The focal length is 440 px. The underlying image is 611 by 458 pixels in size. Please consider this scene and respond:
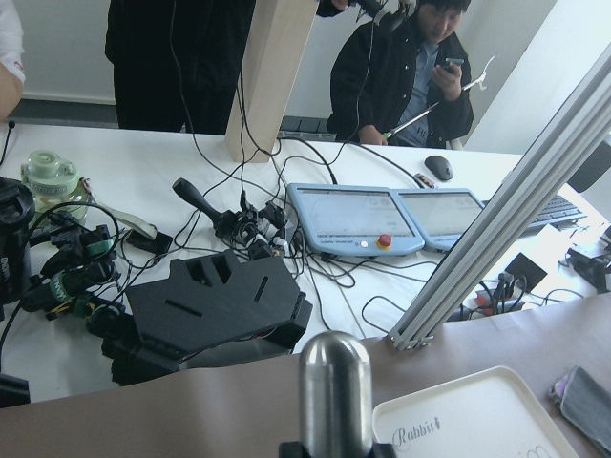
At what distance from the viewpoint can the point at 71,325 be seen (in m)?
0.623

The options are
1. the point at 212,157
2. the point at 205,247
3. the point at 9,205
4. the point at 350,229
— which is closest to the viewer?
the point at 9,205

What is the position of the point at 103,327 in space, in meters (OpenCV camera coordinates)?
(-0.262, 0.125, 0.574)

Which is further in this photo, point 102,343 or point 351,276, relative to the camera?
point 351,276

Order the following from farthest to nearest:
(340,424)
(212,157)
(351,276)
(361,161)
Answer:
(361,161), (212,157), (351,276), (340,424)

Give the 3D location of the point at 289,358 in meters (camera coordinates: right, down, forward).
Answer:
(-0.024, 0.187, 0.654)

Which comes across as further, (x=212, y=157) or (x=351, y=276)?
(x=212, y=157)

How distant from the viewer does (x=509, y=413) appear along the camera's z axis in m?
0.720

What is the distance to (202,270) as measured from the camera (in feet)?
2.207

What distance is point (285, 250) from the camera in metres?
0.915

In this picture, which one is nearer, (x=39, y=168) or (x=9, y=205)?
(x=9, y=205)

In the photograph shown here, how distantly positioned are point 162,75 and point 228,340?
0.812 metres

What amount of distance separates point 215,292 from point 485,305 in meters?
0.620

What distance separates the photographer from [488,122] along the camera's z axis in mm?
2374

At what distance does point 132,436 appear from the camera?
49.5 cm

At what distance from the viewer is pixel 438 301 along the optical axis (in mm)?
589

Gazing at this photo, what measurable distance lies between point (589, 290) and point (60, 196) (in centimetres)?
128.0

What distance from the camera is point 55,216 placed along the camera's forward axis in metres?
0.691

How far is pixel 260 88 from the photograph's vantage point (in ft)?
3.159

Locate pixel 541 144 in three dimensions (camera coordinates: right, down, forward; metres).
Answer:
(0.245, -0.090, 0.460)

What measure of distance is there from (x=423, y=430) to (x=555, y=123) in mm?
444

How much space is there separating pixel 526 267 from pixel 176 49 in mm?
992

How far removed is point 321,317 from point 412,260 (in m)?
0.340
